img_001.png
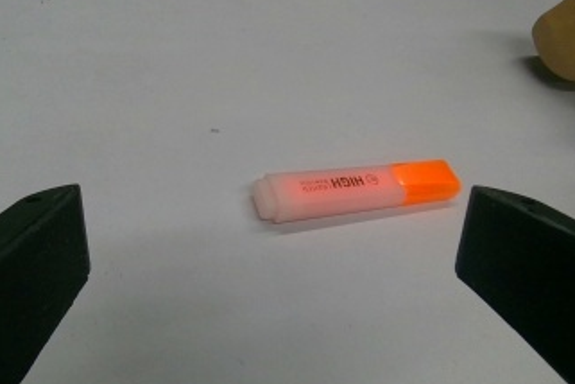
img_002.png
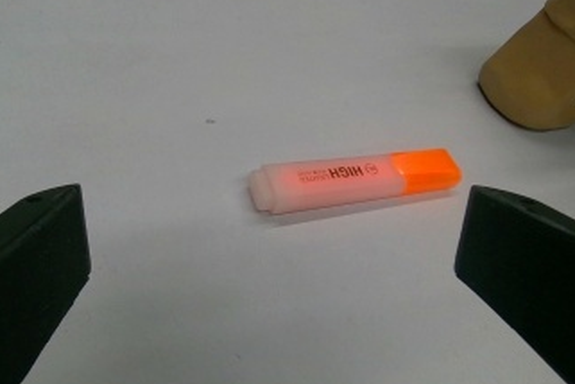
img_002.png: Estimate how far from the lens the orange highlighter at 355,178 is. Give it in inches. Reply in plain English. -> 7.8 inches.
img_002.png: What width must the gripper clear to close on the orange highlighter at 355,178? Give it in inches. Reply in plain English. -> It measures about 0.9 inches.
